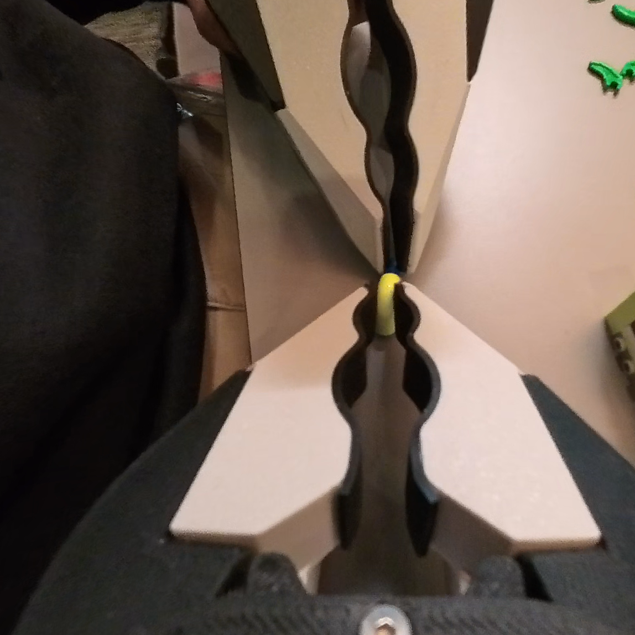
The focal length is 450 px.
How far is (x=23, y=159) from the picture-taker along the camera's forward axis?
14.9 cm

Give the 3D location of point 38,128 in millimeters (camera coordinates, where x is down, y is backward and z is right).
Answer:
(-59, -159, -85)

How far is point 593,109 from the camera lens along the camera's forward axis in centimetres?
17.5

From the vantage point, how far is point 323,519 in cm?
6.9

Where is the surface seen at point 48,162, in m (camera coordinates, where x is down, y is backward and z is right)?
(-0.047, -0.153, -0.080)

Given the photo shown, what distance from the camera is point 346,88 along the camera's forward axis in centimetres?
13.2

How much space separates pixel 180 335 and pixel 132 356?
0.02 meters

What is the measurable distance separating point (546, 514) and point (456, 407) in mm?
25

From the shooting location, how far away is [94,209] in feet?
0.50

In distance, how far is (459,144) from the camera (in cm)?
18.3

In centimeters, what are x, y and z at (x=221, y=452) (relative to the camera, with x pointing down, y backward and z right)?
(2.3, -7.9, -1.5)

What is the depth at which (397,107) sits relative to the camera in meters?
0.14

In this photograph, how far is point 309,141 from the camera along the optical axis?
13.5 centimetres

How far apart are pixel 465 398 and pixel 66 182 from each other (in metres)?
0.14

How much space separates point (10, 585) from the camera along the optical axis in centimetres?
13.4
